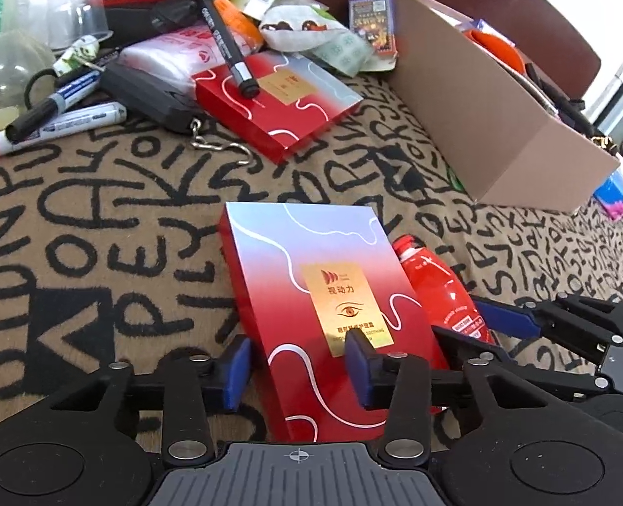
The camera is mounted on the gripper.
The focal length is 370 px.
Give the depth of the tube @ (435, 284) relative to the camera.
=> ~213 millimetres
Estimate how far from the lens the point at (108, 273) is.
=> ~164 millimetres
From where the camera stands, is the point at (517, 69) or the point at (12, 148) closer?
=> the point at (12, 148)
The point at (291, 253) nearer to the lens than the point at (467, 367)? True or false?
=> false
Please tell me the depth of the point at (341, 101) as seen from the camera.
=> ~313 millimetres
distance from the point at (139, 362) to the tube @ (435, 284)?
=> ~167 millimetres
